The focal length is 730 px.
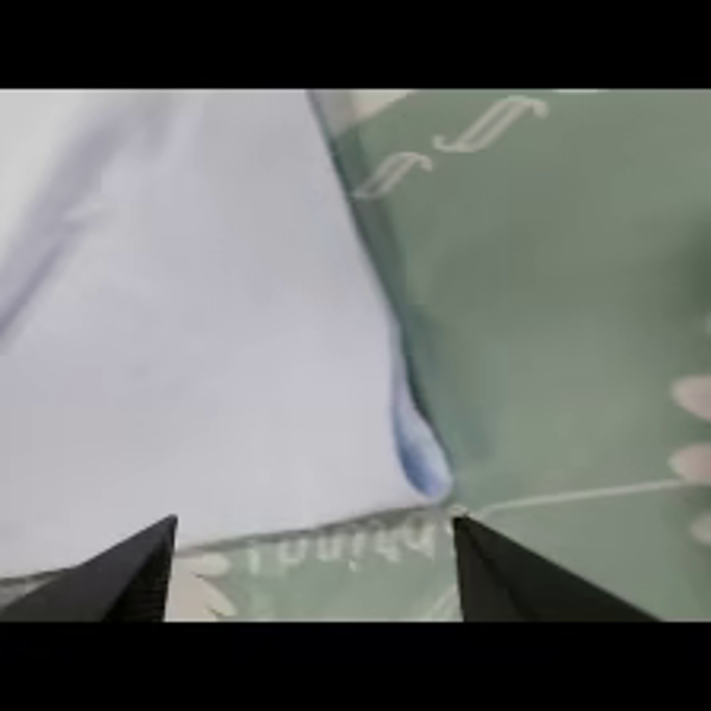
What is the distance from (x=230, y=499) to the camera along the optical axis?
34.0cm

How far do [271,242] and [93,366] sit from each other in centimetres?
13.5

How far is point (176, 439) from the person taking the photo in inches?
13.65

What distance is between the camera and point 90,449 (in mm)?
390

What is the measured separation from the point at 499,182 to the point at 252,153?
0.093m

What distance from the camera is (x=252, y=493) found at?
32.9 centimetres

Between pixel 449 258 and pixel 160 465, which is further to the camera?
pixel 160 465

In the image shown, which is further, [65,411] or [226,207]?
[65,411]

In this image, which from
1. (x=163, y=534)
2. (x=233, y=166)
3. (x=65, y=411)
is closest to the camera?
(x=163, y=534)

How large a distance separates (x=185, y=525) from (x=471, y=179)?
0.742ft

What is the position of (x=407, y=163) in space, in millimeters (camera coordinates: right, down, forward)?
(32, -74, 231)

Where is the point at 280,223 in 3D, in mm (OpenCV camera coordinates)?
(-10, -63, 266)

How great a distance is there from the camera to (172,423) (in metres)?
0.344

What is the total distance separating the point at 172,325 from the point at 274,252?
0.070m

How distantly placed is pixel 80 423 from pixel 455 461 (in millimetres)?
213

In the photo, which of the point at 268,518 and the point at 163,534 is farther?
the point at 268,518

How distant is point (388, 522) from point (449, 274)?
10.4 centimetres

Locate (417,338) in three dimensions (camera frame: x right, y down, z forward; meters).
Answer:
(0.038, -0.020, 0.252)

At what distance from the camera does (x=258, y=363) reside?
11.71 inches

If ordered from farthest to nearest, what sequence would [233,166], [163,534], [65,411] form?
1. [65,411]
2. [233,166]
3. [163,534]

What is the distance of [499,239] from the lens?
22.3cm

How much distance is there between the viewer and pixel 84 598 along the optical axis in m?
0.140

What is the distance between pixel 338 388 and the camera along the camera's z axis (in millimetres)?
278
